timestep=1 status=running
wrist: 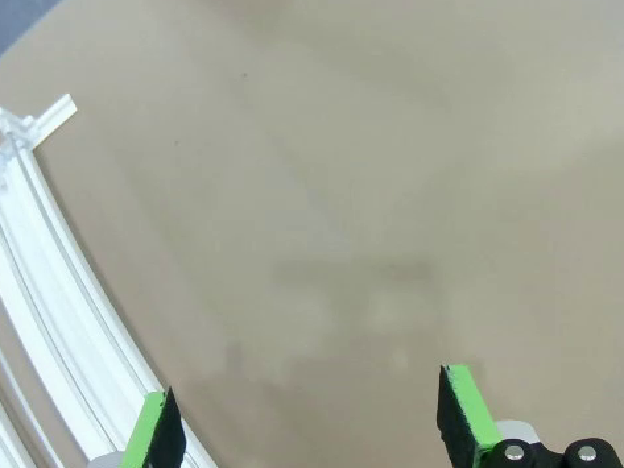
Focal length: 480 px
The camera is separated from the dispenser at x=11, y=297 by 26.0 cm.
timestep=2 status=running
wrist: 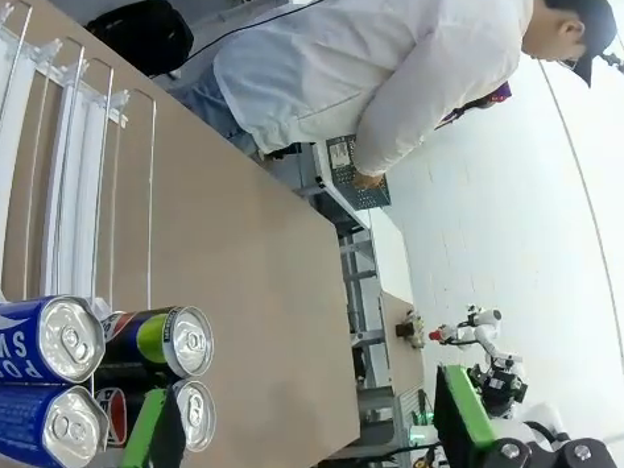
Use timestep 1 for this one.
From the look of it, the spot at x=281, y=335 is 24.6 cm from the camera.
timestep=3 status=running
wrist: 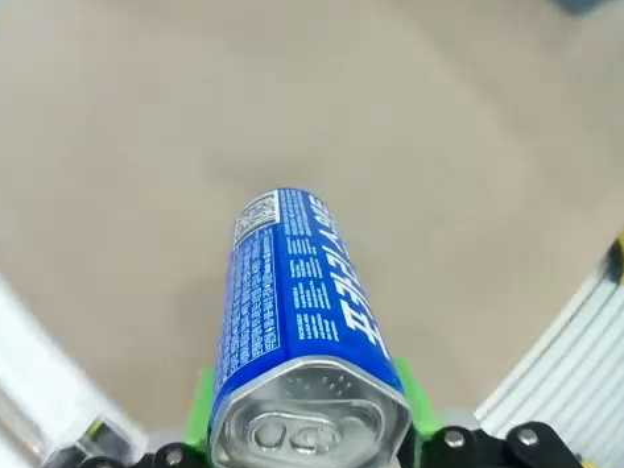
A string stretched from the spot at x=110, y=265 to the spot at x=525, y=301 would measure 35.6 cm.
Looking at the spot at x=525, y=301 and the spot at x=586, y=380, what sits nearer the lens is the spot at x=525, y=301.
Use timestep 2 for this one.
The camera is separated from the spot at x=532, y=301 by 370.5 cm.
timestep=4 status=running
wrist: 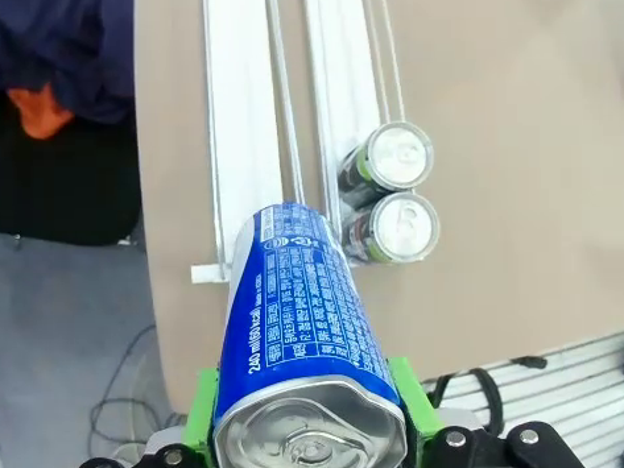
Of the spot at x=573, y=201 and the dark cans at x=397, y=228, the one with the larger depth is the spot at x=573, y=201.
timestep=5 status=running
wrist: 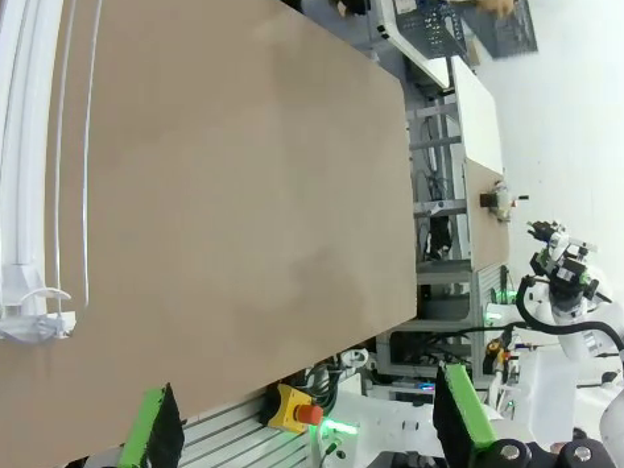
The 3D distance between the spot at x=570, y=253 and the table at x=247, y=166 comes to 69.5 cm.
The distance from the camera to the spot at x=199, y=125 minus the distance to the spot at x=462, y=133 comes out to -175.3 cm.
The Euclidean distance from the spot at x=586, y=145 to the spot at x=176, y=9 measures 371.5 cm.
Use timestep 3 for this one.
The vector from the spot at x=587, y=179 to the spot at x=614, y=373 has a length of 33.3 cm.
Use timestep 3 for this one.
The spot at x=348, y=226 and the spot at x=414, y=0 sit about 20.9 cm from each other.
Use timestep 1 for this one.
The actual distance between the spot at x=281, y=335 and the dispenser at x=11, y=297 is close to 17.5 cm.
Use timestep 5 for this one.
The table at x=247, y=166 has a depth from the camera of 64.2 cm.
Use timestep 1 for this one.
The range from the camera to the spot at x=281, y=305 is 24.9 cm.
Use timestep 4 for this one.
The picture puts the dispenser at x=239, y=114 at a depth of 49.9 cm.
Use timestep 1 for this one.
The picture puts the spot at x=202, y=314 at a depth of 25.2 cm.
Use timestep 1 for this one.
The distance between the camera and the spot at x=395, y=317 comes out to 24.2 cm.
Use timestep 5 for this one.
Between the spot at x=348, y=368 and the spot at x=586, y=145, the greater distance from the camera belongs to the spot at x=586, y=145.
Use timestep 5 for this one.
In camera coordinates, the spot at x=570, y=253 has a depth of 90.6 cm.
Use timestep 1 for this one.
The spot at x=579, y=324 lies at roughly 23.0 cm from the camera.
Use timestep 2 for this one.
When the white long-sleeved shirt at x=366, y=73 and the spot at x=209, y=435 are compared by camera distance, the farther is the white long-sleeved shirt at x=366, y=73.
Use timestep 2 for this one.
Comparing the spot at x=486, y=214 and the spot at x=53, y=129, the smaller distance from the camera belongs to the spot at x=53, y=129.
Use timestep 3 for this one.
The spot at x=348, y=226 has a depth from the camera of 38.0 cm.
